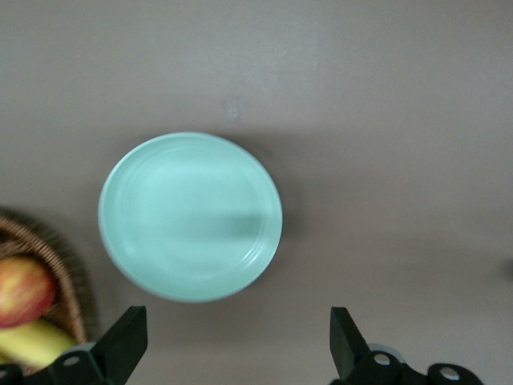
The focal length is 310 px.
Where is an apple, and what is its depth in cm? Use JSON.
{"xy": [25, 289], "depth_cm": 31.6}
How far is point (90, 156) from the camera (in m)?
0.34
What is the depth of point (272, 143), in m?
0.35
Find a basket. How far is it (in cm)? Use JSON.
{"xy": [33, 241], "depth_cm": 32.9}
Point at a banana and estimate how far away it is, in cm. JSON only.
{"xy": [33, 340], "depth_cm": 35.3}
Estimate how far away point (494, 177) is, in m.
0.37
